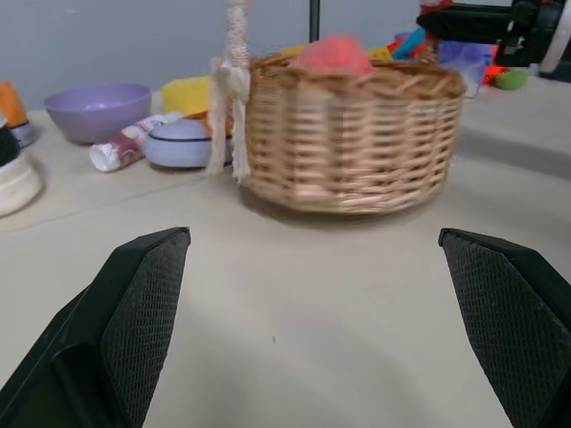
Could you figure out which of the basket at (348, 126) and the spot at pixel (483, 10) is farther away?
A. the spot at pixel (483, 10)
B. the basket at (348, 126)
A. the spot at pixel (483, 10)
